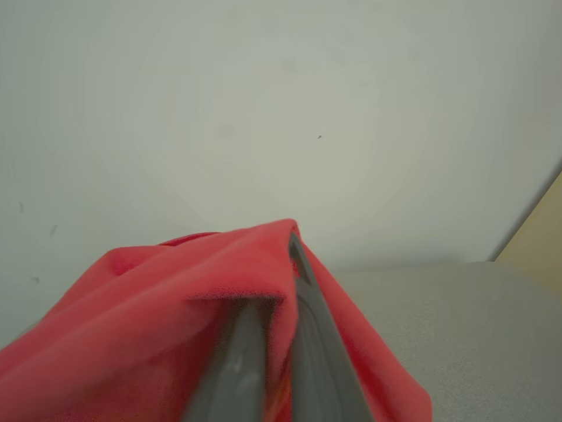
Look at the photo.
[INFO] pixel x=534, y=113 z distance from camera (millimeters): 522
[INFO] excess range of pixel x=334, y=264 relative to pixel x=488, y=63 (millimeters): 150
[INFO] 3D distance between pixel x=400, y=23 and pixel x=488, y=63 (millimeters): 180
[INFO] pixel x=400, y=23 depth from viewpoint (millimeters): 371
